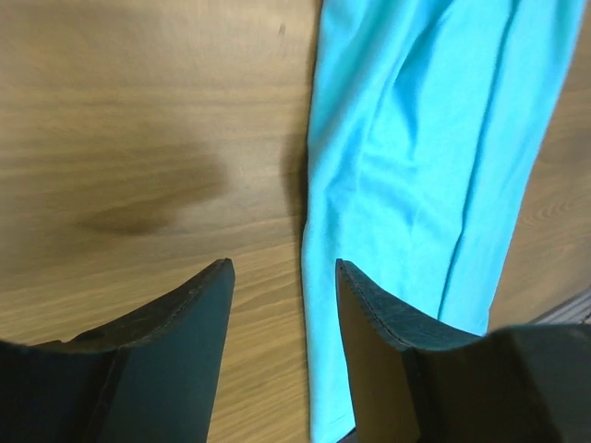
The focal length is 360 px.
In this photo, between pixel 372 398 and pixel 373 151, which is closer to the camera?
pixel 372 398

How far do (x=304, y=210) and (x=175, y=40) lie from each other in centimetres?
10.6

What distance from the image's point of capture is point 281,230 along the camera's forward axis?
204mm

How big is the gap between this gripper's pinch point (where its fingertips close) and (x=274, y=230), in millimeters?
54

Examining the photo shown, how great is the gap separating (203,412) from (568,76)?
374 mm

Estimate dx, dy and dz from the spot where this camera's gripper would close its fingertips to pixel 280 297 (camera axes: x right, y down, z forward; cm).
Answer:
(-0.5, 2.8, 7.6)

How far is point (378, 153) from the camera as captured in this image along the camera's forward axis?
0.703 feet

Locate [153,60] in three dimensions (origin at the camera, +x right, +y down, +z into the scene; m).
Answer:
(-0.055, -0.063, 0.136)

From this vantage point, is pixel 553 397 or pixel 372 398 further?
pixel 372 398

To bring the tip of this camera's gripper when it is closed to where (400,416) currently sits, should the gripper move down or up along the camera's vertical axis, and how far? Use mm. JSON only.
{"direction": "down", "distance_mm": 18}

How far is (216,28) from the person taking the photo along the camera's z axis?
14.4 centimetres

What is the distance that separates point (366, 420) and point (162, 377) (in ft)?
0.166

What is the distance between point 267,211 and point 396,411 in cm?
14.0

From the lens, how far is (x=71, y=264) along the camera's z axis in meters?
0.151

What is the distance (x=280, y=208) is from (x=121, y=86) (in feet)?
0.311

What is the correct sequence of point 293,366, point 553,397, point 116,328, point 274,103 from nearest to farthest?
point 553,397, point 116,328, point 274,103, point 293,366

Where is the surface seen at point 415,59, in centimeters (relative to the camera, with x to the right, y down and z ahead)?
(6.6, -9.5, 20.3)

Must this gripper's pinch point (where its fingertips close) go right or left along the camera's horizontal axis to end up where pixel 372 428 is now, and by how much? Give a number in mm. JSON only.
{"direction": "right", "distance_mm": 23}

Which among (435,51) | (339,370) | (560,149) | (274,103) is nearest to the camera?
(274,103)

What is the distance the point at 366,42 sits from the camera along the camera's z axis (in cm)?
17.5

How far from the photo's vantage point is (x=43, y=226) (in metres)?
0.139

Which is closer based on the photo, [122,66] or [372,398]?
[372,398]

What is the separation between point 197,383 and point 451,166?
0.233 metres

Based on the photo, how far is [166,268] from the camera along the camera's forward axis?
17.5 cm

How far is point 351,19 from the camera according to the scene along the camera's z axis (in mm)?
163

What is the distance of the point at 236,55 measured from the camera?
0.152 metres

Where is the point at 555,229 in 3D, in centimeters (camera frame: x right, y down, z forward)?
(31.1, 0.3, 43.2)
